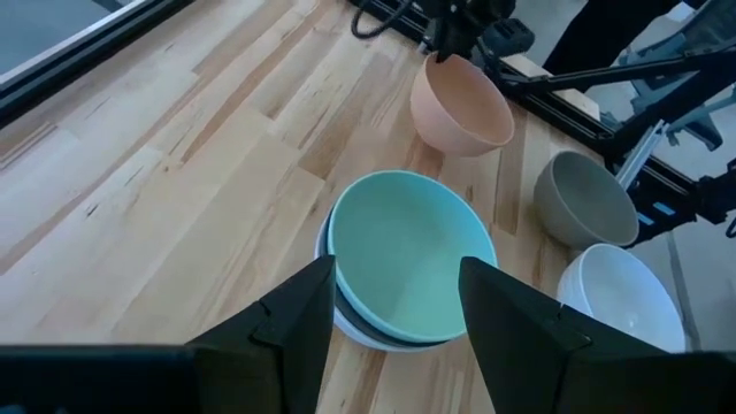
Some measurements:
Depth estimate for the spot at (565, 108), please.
approx. 72.7 cm
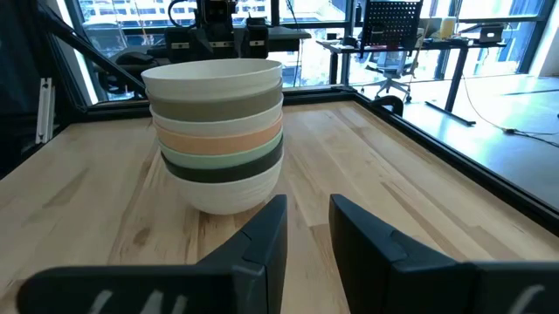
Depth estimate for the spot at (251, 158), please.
approx. 31.0 cm
